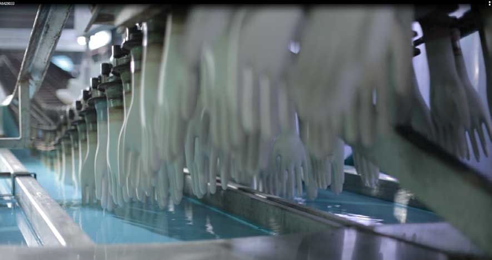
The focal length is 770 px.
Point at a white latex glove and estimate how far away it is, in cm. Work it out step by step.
Position in the image: (150, 96)
Edge pixels: (147, 192), (154, 17)
Span in the image = √((154 − 147)² + (192 − 17)²) = 175 px
Physical span ≈ 37.4 cm
Depth = focal length × physical span ÷ span in the image = 770 × 37.4 ÷ 175 = 164.6 cm
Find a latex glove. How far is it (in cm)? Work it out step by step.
Position in the image: (174, 91)
Edge pixels: (172, 160), (177, 15)
Span in the image = √((177 − 172)² + (160 − 15)²) = 145 px
Physical span ≈ 27.9 cm
Depth = focal length × physical span ÷ span in the image = 770 × 27.9 ÷ 145 = 148.2 cm
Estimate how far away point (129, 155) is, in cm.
188.0
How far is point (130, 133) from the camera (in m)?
1.86
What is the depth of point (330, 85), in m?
1.28
